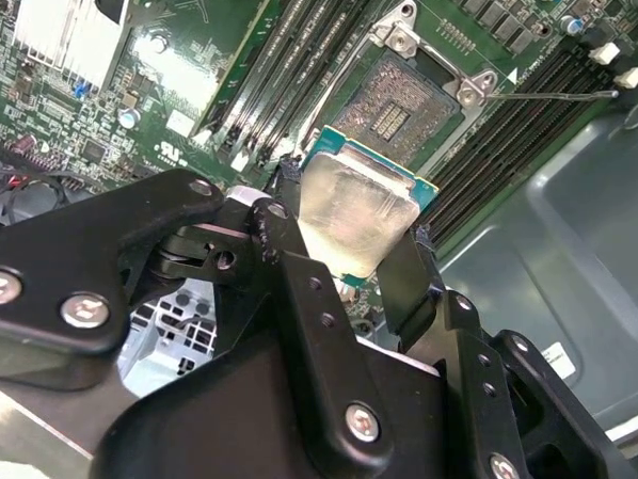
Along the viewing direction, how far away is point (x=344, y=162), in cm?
13.5
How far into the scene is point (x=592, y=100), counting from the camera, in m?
0.221
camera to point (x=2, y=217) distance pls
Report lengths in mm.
262
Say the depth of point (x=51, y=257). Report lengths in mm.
66
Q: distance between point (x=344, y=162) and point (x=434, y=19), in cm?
11.7
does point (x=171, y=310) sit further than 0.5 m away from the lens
No.
